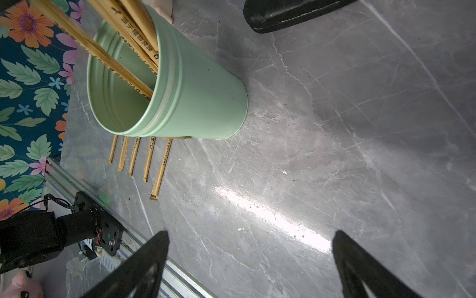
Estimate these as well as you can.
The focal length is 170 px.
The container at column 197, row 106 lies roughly twelve centimetres from the fingertips.
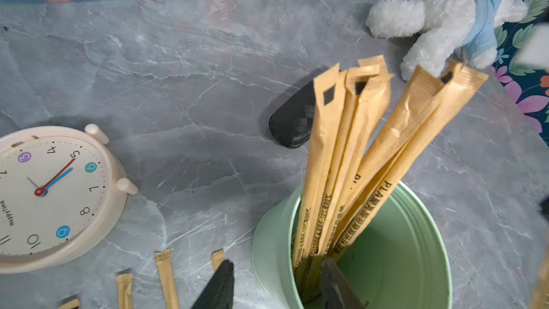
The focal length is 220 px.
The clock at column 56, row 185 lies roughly twenty-four centimetres from the fingertips.
